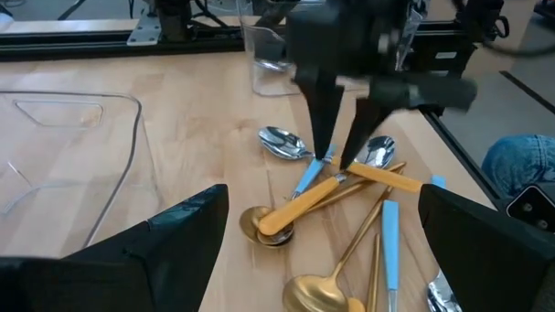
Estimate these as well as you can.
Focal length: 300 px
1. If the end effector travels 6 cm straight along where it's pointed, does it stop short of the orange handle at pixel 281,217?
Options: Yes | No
Yes
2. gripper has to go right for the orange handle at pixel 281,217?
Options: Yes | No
No
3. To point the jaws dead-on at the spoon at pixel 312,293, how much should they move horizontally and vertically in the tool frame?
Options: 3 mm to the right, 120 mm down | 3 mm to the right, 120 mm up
3 mm to the right, 120 mm down
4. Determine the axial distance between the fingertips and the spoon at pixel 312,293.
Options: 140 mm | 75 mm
75 mm
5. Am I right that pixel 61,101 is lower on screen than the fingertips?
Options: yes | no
no
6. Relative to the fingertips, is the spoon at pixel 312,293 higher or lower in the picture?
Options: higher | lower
lower
